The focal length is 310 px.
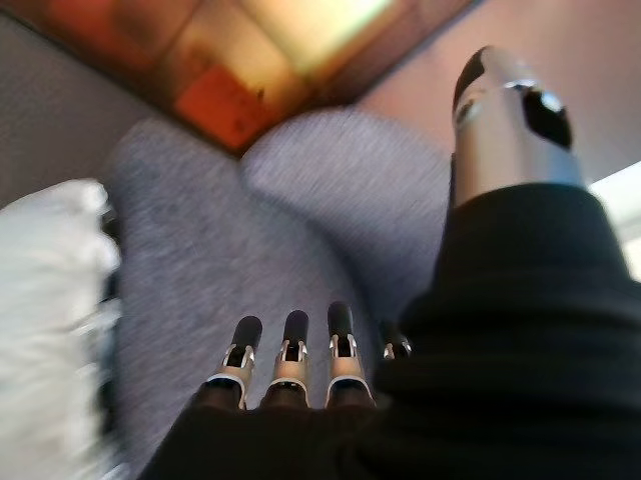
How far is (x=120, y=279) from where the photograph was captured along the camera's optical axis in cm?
35.3

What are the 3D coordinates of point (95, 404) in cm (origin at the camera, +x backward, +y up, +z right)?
(-29.4, -15.2, -21.4)

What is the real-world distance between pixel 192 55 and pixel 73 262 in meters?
0.833

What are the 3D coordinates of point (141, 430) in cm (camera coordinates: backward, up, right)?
(-29.1, -17.4, -16.8)

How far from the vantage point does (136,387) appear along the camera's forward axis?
30.5 centimetres

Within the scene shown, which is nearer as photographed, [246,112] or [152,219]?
[152,219]

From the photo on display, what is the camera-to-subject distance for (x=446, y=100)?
3.058 ft

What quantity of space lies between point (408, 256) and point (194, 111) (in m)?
0.861

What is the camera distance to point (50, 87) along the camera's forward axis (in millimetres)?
719

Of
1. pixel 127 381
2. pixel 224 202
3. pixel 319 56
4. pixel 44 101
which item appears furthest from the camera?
pixel 319 56

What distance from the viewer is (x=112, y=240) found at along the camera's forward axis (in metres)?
0.365

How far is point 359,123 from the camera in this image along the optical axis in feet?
1.842

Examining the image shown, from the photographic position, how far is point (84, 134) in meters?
0.744

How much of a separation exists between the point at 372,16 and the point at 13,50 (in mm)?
927

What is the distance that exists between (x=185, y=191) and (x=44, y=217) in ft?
0.512

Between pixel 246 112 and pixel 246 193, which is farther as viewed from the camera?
pixel 246 112

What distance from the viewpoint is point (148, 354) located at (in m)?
0.318

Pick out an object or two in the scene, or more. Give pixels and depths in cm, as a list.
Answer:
- cushion (45, 290): 29.6 cm
